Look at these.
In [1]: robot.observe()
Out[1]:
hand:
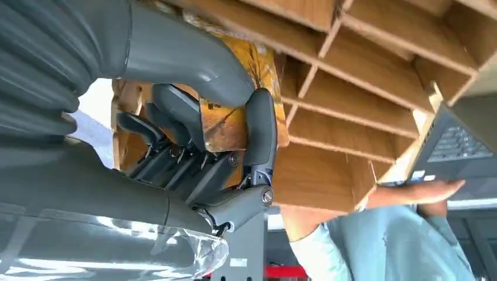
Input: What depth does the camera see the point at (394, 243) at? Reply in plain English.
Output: Roughly 0.619 m from the viewpoint.
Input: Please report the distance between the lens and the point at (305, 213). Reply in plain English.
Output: 0.479 m from the camera.
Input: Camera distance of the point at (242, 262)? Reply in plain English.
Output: 0.940 m from the camera.
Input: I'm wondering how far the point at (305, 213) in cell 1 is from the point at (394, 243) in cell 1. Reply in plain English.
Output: It comes to 0.311 m.
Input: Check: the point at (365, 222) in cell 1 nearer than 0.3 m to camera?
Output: No.
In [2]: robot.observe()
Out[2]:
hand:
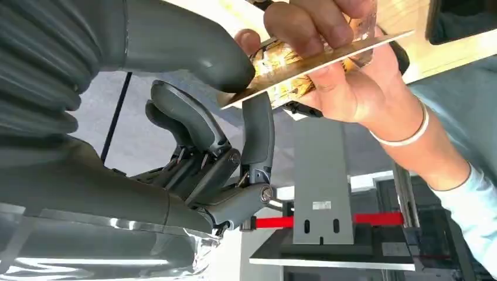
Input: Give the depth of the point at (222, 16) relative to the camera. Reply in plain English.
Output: 0.332 m, roughly.
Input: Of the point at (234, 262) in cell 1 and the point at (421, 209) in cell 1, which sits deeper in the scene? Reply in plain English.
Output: The point at (234, 262) in cell 1 is the more distant one.
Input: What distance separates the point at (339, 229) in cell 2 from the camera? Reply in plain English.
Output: Roughly 0.808 m from the viewpoint.
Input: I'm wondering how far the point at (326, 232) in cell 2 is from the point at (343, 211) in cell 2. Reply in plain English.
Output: Somewhere around 0.088 m.
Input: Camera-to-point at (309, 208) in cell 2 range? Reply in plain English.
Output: Looks like 0.878 m.
